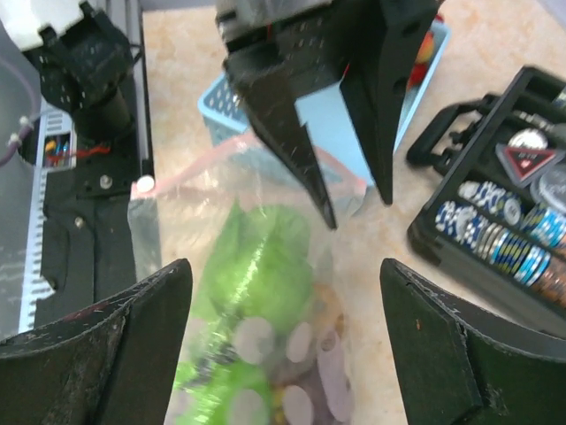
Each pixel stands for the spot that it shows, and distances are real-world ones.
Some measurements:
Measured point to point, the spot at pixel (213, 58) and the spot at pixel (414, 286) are 21 inches apart.
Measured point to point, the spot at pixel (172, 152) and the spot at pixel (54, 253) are 7 inches apart.
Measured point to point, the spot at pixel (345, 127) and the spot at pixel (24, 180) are 15 inches apart.
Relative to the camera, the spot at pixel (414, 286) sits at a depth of 4 inches.
